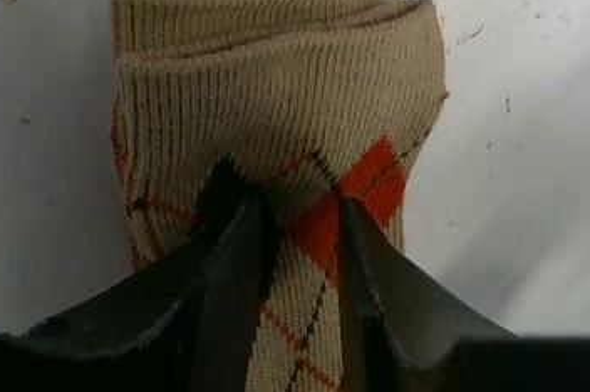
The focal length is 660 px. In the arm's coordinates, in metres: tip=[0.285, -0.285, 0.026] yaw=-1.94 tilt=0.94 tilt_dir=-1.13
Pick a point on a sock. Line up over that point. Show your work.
Sock: pixel (319, 108)
Spot straight below the gripper: (296, 207)
Error right in the image ≈ 0.001 m
Error up in the image ≈ 0.024 m
Image right, in the arm's axes = (cos(yaw), sin(yaw)) = (cos(-1.94), sin(-1.94)) = (-0.361, -0.933)
Image up, in the arm's axes = (-sin(yaw), cos(yaw)) = (0.933, -0.361)
Move = error right × image right + error up × image up = 0.001 × (-0.361, -0.933) + 0.024 × (0.933, -0.361) = (0.022, -0.010) m
New position = tip + move = (0.285, -0.285) + (0.022, -0.010) = (0.307, -0.295) m
Distance to move = √(0.022² + (-0.010)²) = 0.024 m
Already lined up (within 0.02 m)? 0.024 ≥ 0.02, so no
